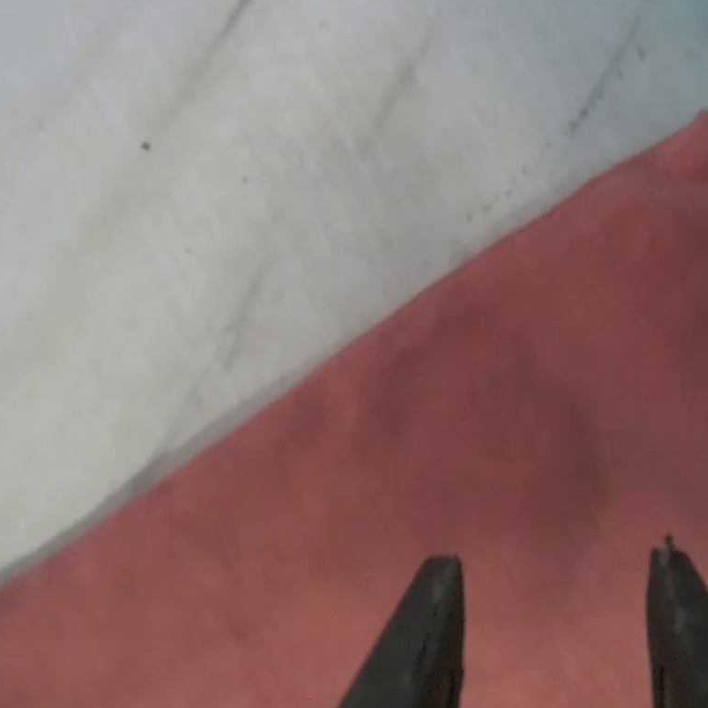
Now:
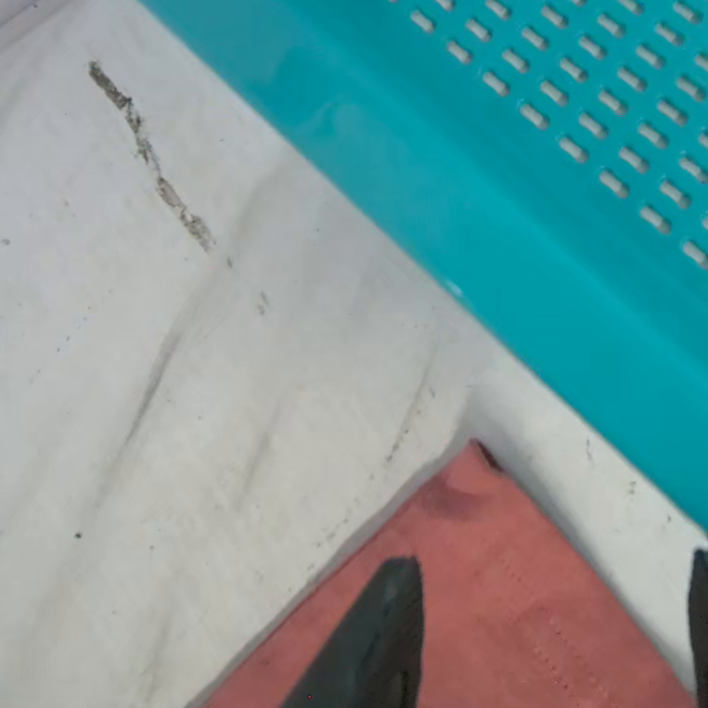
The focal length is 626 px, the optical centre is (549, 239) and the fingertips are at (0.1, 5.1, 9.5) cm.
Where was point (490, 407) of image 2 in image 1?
out of view
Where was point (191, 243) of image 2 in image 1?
out of view
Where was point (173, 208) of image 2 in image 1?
out of view
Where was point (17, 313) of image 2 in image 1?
out of view
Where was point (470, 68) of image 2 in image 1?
out of view
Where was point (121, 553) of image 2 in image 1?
[202, 178]
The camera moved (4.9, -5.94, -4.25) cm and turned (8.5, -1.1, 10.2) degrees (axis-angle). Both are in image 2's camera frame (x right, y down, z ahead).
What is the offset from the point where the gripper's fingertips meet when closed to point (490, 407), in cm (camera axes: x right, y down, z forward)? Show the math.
Match in image 1: out of view, so can't triangulate
Depth ≈ 17.3 cm
Right of the camera ≈ -1.6 cm
Down from the camera ≈ 4.3 cm
Offset = (right, down, depth) - fingertips = (-1.6, 4.3, 17.3) - (0.1, 5.1, 9.5) = (-1.7, -0.8, 7.8) cm
Between the fingers? no
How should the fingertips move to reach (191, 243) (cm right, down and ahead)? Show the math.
Match in image 1: out of view, so can't triangulate
Depth ≈ 18.6 cm
Right of the camera = (x - centre x) * depth / focal length = (191 - 549) * 18.6 / 626 = -10.6 cm
Down from the camera = (y - centre y) * depth / focal length = (243 - 239) * 18.6 / 626 = 0.1 cm
Offset = (right, down, depth) - fingertips = (-10.6, 0.1, 18.6) - (0.1, 5.1, 9.5) = (-10.7, -5.0, 9.1) cm
Between the fingers? no
